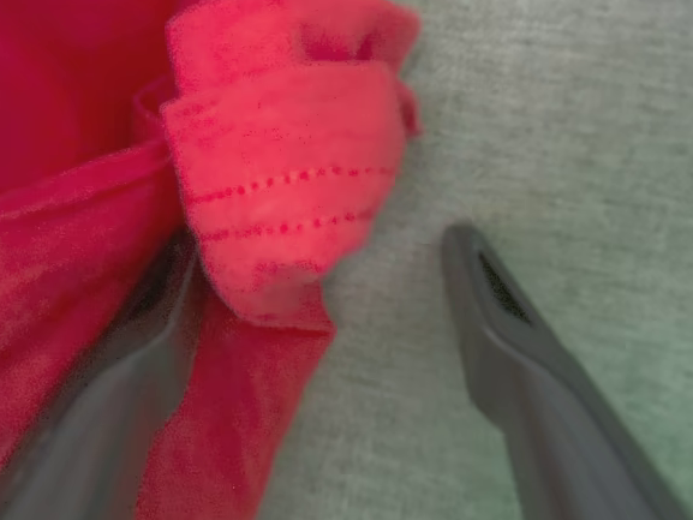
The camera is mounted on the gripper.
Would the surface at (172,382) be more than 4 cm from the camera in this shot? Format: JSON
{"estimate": true}

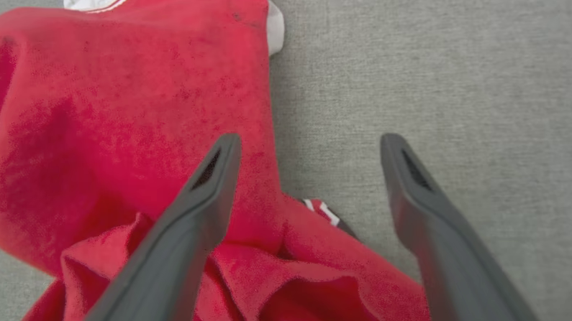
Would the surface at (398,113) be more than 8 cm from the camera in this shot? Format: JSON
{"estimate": true}

